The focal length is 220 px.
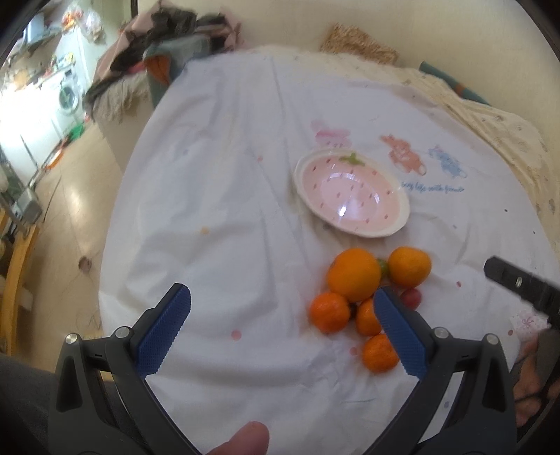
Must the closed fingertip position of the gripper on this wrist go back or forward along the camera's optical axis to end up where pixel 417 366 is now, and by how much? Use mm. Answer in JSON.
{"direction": "back", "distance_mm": 75}

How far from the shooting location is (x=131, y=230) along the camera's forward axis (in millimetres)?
242

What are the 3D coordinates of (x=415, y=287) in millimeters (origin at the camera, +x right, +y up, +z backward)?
(187, -88, -250)

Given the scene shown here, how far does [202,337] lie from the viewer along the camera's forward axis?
180mm

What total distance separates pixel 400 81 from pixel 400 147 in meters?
0.772

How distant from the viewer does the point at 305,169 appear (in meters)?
0.349

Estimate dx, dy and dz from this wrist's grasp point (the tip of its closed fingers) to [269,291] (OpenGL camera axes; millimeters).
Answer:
(-13, -37, -96)

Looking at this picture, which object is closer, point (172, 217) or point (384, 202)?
point (172, 217)

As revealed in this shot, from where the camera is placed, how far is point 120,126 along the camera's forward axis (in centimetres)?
57.3

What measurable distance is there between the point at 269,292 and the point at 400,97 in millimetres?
887

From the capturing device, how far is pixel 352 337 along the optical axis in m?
0.206

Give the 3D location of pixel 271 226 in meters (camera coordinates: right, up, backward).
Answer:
(-0.012, -0.002, -0.277)

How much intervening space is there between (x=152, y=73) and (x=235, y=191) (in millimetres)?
347

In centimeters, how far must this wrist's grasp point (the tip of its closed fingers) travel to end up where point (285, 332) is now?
10.4

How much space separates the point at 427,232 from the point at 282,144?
1.005ft

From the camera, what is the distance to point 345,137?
0.435 m

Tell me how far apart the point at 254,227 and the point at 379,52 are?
5.889ft

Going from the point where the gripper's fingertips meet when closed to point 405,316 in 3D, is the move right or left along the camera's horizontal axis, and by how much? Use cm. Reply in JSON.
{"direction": "right", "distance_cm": 5.2}

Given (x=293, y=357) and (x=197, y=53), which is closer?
(x=293, y=357)

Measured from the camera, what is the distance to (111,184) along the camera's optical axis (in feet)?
3.262

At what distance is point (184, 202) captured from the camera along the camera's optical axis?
270 millimetres

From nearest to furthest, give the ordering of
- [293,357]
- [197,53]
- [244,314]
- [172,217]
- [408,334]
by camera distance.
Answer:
[408,334]
[293,357]
[244,314]
[172,217]
[197,53]

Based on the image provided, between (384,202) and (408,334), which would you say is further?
(384,202)

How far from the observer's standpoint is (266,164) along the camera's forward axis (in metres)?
0.351

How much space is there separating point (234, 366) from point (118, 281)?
0.178 m

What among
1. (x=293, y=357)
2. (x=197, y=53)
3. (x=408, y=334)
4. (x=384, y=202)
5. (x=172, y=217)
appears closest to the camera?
(x=408, y=334)

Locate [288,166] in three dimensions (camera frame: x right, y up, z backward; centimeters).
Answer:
(1.2, 9.9, -35.6)
